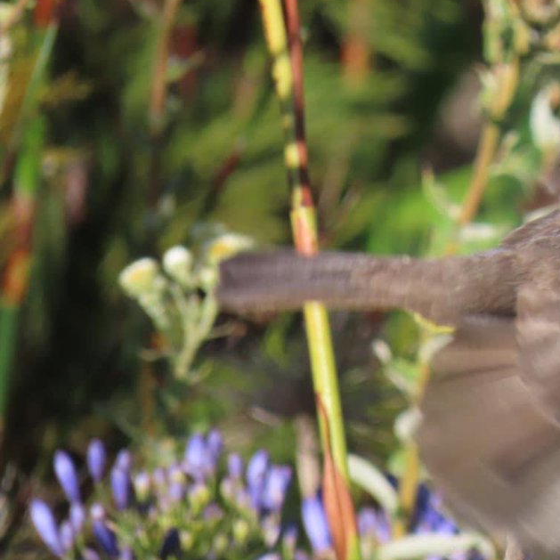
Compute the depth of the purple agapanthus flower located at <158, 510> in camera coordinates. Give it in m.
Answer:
Roughly 0.874 m.
